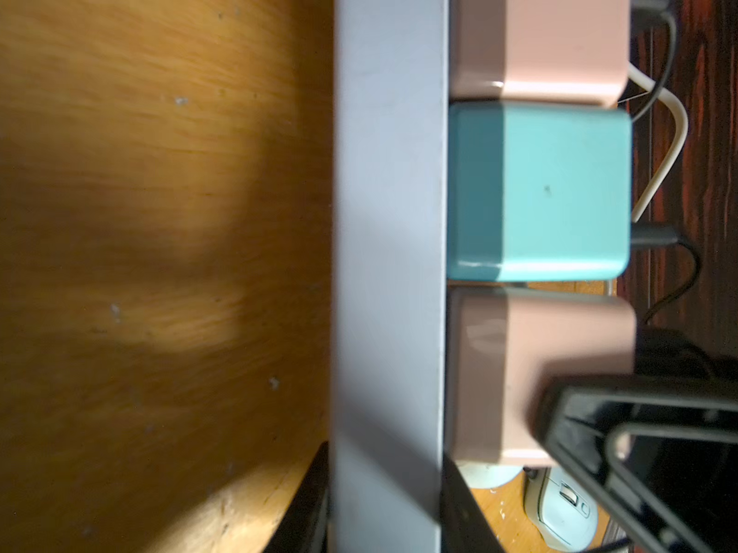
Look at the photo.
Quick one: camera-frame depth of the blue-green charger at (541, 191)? Close to 6.9 centimetres.
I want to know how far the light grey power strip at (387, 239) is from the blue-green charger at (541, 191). approx 3.7 centimetres
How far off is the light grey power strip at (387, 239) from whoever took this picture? Depth: 6.4 centimetres.
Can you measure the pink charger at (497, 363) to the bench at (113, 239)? Somewhere around 9.7 centimetres.
